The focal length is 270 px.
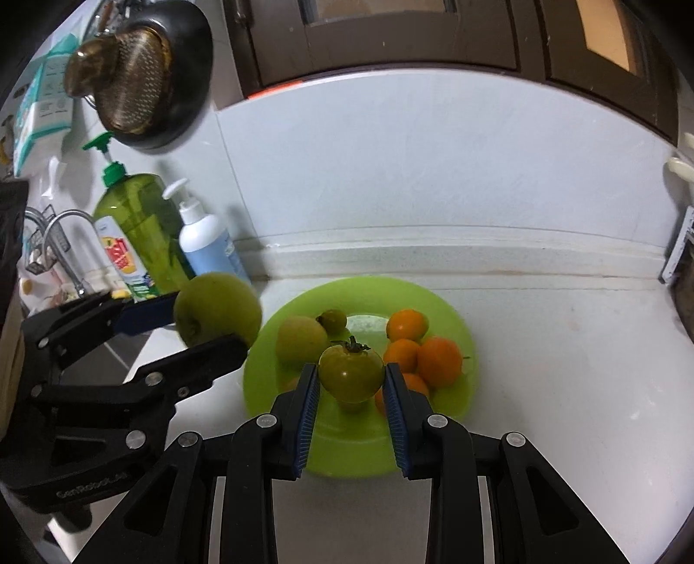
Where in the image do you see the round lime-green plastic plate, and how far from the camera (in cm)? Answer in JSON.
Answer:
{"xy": [433, 300], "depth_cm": 27.8}

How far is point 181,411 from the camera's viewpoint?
0.238 meters

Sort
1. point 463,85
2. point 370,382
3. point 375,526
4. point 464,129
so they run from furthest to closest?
point 464,129 > point 463,85 > point 375,526 > point 370,382

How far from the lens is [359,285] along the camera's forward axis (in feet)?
1.031

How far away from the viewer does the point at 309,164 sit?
27.6 centimetres

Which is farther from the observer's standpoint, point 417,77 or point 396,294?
point 396,294

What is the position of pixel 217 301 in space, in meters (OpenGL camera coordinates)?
(-0.062, -0.002, -0.115)

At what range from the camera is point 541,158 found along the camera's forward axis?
21.6 centimetres

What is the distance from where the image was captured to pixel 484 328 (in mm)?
262

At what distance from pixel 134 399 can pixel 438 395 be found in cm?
21.0

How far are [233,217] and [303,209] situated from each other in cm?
10.7

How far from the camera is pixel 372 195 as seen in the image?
0.295 meters

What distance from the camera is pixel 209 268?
0.281 meters

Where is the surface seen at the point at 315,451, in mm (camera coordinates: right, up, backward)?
(-27, -121, -186)

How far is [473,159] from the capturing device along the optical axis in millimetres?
241

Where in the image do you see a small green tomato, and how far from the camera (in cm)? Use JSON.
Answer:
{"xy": [351, 373], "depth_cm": 10.9}

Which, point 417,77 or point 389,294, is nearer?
point 417,77

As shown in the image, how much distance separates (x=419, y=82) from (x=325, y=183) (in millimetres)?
159

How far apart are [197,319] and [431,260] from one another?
28.1 centimetres
